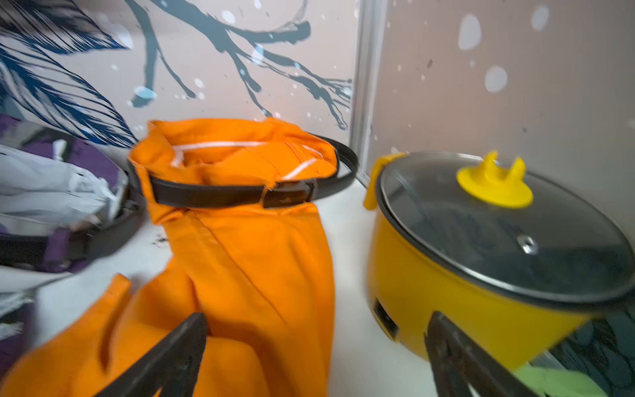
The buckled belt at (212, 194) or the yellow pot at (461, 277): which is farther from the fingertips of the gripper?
buckled belt
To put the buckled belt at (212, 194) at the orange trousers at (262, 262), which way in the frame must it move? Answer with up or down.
down
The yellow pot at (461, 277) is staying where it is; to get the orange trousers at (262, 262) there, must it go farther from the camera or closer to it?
closer
